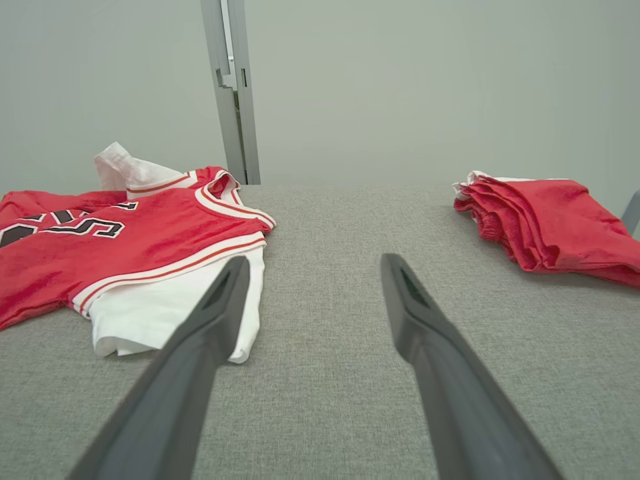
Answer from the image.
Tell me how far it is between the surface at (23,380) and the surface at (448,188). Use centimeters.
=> My estimate is 50.0 centimeters.
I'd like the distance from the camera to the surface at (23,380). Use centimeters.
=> It's about 20.5 centimeters away.
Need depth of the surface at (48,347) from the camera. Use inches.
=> I'd say 8.9 inches.
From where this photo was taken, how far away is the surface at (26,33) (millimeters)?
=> The depth is 629 millimeters.
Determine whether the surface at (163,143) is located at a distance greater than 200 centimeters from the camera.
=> Nope
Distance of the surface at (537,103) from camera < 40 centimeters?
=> Nope
